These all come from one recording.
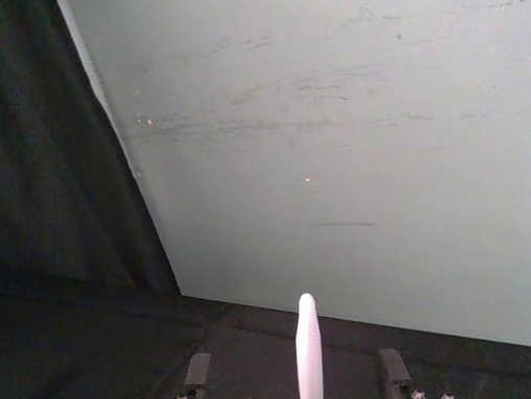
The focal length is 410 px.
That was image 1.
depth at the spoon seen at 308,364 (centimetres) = 16.7
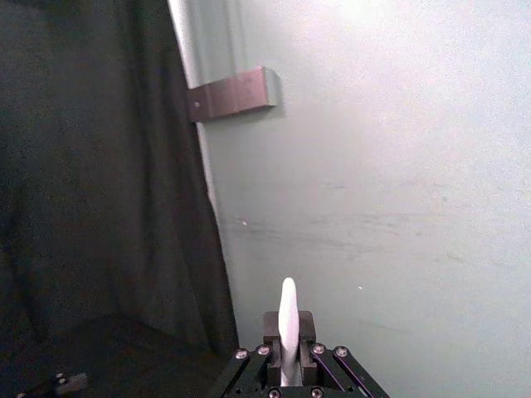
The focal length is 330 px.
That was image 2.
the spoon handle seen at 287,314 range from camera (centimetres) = 14.5
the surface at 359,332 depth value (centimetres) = 78.9
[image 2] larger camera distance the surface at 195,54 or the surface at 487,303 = surface at 195,54
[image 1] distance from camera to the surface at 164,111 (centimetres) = 83.3
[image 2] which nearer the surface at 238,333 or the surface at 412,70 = surface at 412,70
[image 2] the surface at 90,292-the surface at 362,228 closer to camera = surface at 362,228
